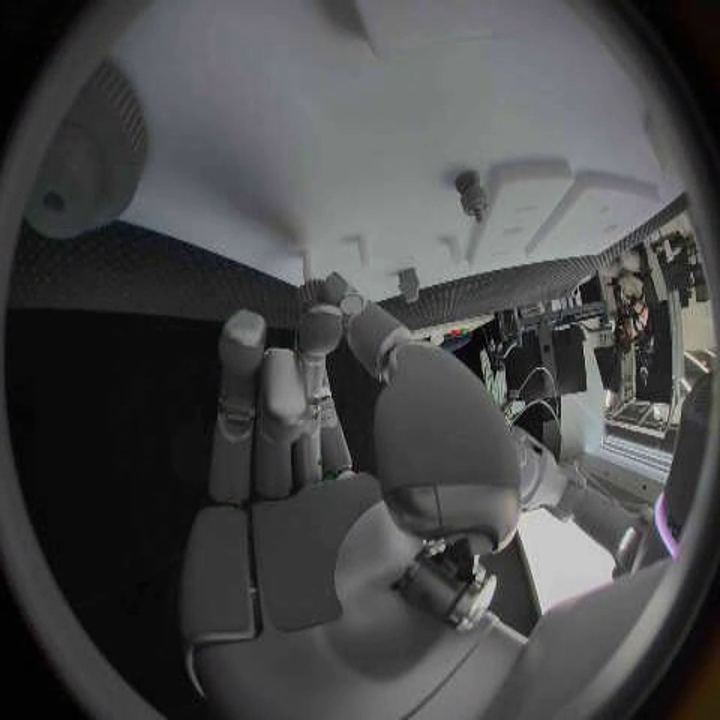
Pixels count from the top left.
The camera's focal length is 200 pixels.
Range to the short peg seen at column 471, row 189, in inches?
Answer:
I'd say 3.0 in.
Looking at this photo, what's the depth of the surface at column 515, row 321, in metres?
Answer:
0.940 m from the camera.
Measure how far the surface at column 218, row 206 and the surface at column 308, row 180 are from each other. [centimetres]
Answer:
roughly 4.4 cm
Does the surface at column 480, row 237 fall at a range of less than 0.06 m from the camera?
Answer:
No.
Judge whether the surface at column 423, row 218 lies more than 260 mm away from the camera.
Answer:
No.
